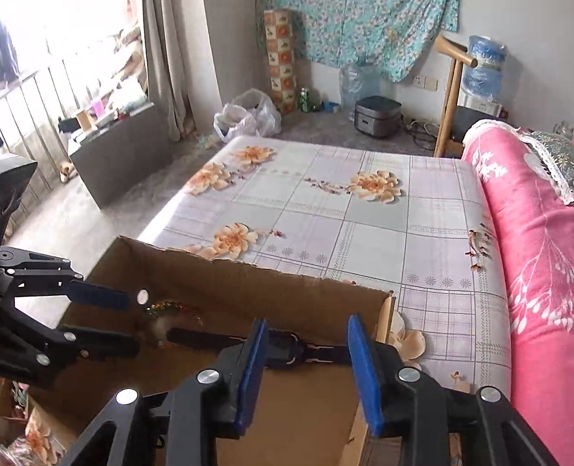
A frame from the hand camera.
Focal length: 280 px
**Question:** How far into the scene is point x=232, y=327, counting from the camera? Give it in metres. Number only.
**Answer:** 0.311

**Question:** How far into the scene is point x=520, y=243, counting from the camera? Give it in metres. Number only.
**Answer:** 0.320

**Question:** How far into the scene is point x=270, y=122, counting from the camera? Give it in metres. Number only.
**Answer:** 1.625

